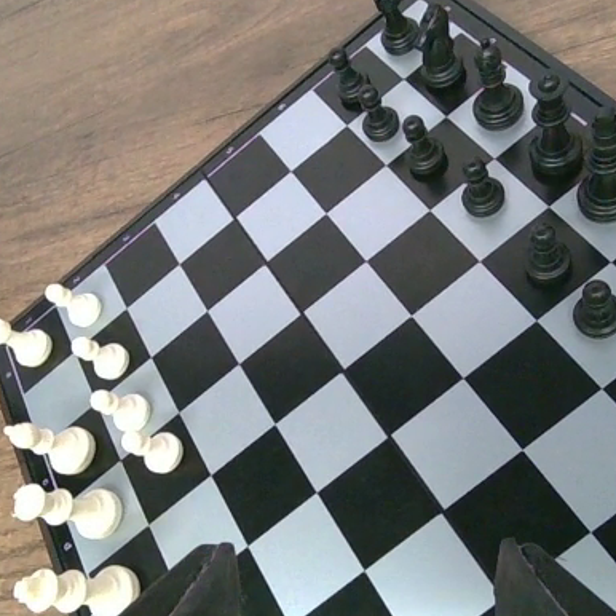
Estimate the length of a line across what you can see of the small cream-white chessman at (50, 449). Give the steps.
Real size: about 3.0 cm
Edges: (17, 447), (95, 452)
Size in the image = sqrt((95 - 17)^2 + (452 - 447)^2) = 78 px
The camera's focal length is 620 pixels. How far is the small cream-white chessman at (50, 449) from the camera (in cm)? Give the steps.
Depth = focal length * real size / size in the image = 620 * 3.0 / 78 = 23.8 cm
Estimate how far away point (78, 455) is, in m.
0.252
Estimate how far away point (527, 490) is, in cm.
19.4
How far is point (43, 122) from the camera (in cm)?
38.5
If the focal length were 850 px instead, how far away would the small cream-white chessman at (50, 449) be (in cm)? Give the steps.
Depth = focal length * real size / size in the image = 850 * 3.0 / 78 = 32.7 cm
